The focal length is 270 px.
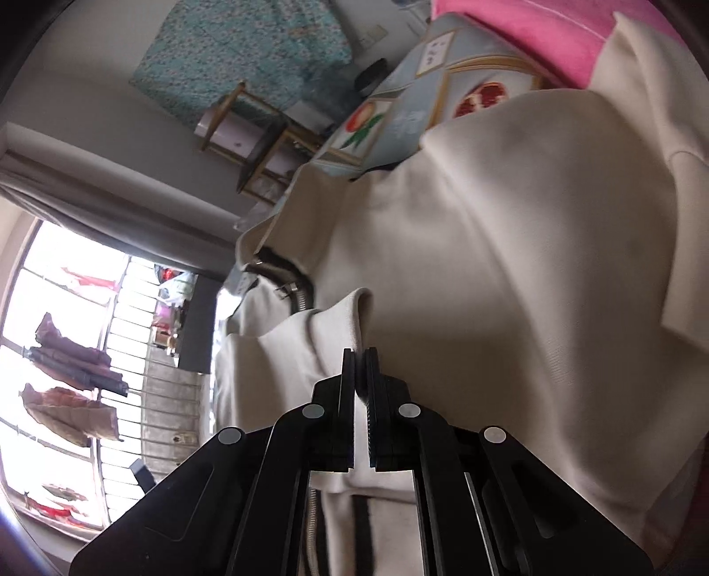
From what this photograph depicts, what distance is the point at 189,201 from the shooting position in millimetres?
1324

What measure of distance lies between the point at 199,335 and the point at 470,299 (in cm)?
155.3

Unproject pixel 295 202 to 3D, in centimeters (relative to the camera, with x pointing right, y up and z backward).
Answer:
(-6.0, 8.0, -23.3)

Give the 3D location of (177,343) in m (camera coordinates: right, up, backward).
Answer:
(-1.045, -0.300, -1.270)

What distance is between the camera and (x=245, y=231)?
142.6 centimetres

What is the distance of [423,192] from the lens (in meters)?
0.18

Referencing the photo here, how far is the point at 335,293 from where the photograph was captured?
0.22 m

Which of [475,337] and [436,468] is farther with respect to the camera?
[475,337]

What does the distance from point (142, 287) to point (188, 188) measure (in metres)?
1.42

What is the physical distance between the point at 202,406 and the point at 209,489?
8.377 feet

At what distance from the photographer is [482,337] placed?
0.13 metres

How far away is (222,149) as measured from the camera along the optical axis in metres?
1.23

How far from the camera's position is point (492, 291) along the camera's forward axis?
0.13 m

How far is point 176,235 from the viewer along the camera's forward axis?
1370 mm

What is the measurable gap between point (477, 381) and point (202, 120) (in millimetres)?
1851

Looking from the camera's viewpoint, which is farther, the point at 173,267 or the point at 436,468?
the point at 173,267

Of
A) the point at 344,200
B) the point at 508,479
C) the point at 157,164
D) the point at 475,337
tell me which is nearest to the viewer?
the point at 508,479
